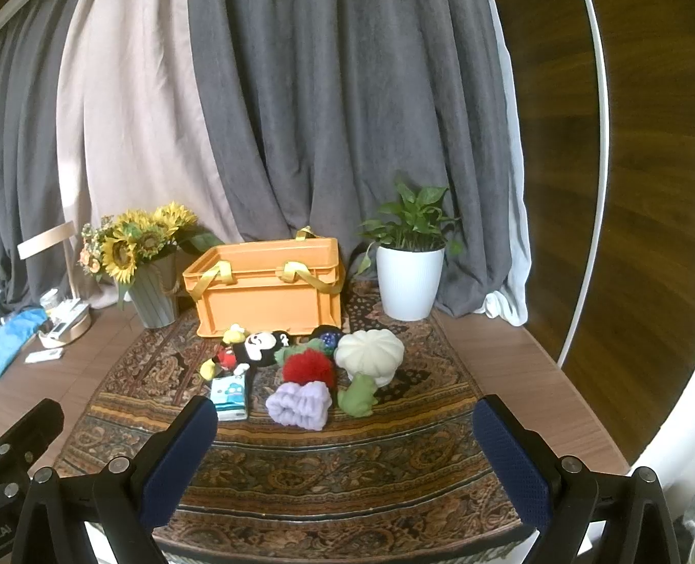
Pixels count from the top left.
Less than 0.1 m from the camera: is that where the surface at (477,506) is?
no
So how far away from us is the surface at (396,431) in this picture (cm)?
about 38 cm
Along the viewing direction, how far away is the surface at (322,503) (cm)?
about 28 cm
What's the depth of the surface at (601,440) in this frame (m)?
about 0.30 m
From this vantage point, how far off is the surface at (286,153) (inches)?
about 26 in
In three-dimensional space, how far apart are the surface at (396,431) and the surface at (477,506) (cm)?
about 15 cm
